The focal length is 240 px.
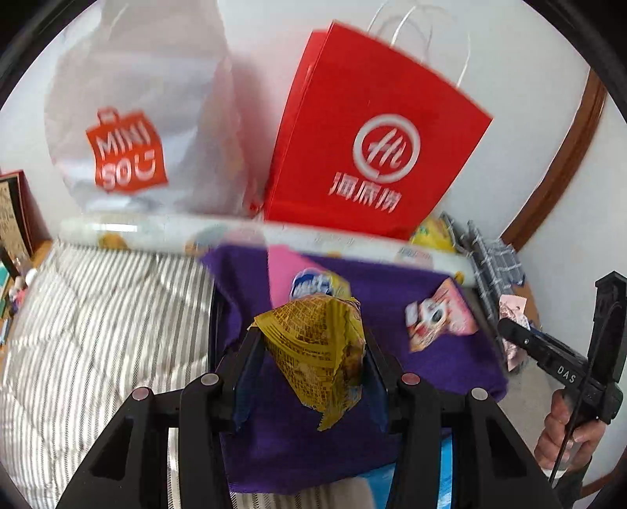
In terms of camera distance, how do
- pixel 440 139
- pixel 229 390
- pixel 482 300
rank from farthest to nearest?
pixel 482 300
pixel 440 139
pixel 229 390

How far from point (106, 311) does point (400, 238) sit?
38.6 centimetres

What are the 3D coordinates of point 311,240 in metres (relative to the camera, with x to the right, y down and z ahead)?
(0.002, -0.034, 0.260)

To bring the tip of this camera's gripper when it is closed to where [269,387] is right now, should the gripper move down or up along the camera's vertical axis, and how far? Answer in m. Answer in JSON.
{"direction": "down", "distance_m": 0.057}

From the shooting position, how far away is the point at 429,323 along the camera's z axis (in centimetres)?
24.9

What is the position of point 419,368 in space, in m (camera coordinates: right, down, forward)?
(0.122, 0.107, 0.231)

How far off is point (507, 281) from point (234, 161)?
0.58 metres

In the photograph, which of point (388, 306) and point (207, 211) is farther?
point (388, 306)

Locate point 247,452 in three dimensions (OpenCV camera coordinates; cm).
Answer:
(-4.3, 12.6, 12.8)

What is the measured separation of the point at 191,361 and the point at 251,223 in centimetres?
14.8

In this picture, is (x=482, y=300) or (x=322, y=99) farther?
(x=482, y=300)

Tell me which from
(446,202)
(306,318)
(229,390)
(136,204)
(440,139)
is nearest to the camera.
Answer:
(229,390)

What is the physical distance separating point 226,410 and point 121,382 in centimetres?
14.9

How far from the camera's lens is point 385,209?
12.04 inches

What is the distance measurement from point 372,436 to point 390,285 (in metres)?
0.19

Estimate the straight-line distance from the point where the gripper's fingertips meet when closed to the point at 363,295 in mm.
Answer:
158

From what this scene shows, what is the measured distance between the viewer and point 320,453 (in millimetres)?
143

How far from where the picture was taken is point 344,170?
26.2cm

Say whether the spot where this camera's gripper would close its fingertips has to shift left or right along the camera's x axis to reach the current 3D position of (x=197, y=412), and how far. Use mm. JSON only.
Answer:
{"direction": "left", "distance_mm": 32}

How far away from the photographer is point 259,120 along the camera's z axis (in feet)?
0.94

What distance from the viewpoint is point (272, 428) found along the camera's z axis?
15.1 cm

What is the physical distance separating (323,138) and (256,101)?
0.13 m

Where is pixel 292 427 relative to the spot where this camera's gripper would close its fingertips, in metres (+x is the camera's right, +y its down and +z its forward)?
(-0.013, 0.084, 0.025)

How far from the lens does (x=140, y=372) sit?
146mm

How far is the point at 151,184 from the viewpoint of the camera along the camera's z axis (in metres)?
0.19

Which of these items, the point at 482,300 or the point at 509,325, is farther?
the point at 482,300

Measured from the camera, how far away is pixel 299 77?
0.21m
